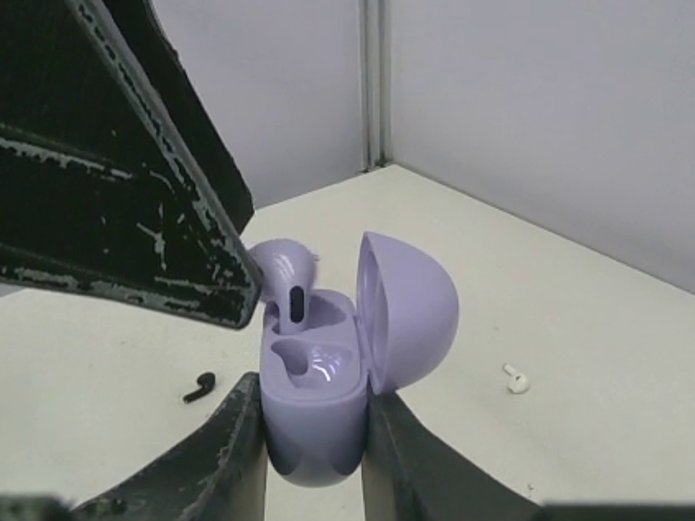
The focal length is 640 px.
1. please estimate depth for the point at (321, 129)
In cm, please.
Roughly 90.2cm.
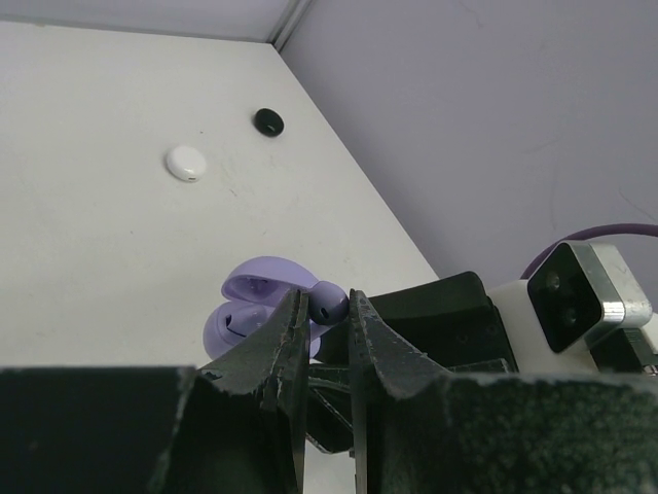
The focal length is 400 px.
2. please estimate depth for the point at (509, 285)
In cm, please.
Roughly 21.5cm.
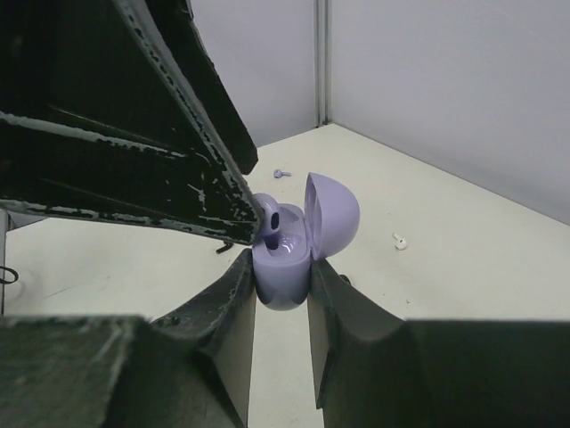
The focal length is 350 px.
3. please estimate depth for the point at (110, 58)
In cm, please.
Roughly 8.1cm.
